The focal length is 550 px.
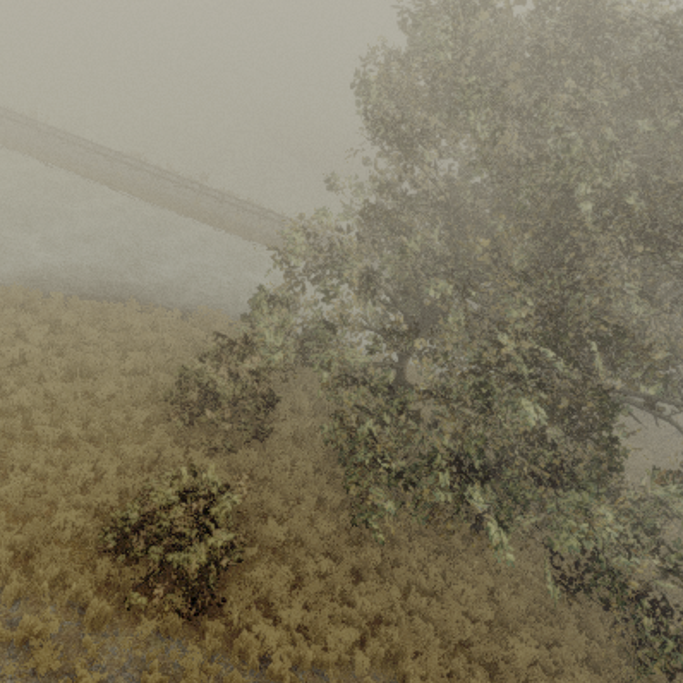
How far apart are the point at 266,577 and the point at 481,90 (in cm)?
1150

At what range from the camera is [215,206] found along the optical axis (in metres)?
32.9

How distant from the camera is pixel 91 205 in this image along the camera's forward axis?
2717 centimetres

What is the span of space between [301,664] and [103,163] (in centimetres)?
2889

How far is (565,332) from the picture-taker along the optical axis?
1143 cm

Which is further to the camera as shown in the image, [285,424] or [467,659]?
[285,424]

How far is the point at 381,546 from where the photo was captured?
632 inches

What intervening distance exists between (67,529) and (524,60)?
14.3 metres

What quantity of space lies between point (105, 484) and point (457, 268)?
10359 millimetres

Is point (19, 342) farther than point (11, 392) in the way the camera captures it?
Yes

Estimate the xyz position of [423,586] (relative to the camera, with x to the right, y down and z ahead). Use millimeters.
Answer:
(1983, 6067, 15280)

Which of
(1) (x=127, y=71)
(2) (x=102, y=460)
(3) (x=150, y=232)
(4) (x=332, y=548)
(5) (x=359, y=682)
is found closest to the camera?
(5) (x=359, y=682)

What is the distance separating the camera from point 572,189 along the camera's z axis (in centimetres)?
1167

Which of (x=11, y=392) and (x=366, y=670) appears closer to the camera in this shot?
(x=366, y=670)

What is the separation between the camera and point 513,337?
11961 mm

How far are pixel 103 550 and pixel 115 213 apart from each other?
2067 cm

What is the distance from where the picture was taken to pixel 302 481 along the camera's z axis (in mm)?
16462

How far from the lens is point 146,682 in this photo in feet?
33.7

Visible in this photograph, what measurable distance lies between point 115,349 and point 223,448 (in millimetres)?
5354

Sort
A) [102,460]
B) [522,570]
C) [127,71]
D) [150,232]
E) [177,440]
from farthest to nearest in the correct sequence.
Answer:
[127,71] → [150,232] → [522,570] → [177,440] → [102,460]

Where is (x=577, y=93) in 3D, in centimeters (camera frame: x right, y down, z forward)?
(459, -489, 1057)

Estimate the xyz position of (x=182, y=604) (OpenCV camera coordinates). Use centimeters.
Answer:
(-325, 518, 1166)

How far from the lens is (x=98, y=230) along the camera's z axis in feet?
81.9
